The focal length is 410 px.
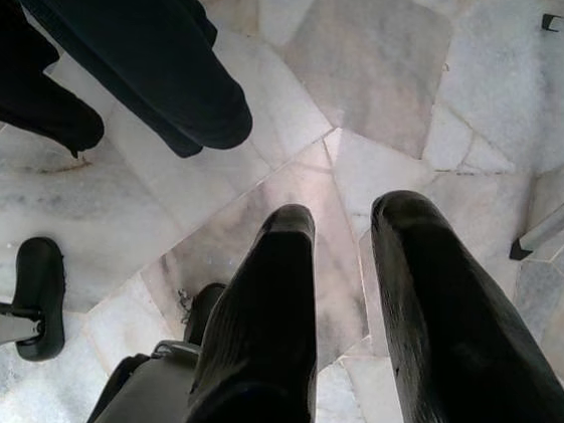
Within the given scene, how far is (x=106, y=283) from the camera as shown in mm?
638

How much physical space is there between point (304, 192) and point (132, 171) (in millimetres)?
273

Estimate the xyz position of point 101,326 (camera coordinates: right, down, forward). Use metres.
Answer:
(-0.282, 0.178, 0.638)

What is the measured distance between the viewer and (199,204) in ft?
2.11

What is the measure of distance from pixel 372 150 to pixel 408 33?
0.20 metres

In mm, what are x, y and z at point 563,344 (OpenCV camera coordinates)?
(468, 220, 668)

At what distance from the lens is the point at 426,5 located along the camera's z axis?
0.66 metres

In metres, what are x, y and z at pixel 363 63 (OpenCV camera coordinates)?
(0.134, -0.243, 0.657)

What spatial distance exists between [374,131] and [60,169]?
1.644 ft

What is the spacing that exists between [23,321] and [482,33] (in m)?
0.83

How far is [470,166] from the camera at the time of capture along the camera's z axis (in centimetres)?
66.3

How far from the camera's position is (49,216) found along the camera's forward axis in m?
0.64

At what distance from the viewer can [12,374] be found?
634mm

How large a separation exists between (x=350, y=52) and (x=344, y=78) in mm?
45

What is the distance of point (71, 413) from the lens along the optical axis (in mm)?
639

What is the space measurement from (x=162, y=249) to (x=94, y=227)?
112 mm

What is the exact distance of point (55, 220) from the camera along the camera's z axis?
0.64 meters

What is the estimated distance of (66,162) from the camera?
0.64 meters
